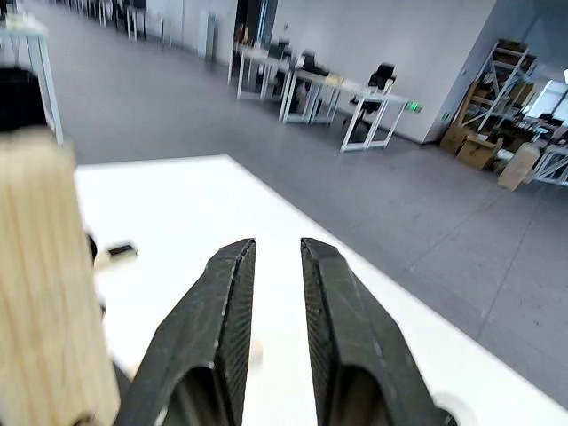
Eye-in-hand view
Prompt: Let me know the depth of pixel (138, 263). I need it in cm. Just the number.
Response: 36.7

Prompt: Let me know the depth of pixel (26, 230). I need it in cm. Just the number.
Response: 7.5

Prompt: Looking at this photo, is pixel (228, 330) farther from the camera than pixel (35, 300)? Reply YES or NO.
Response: NO.

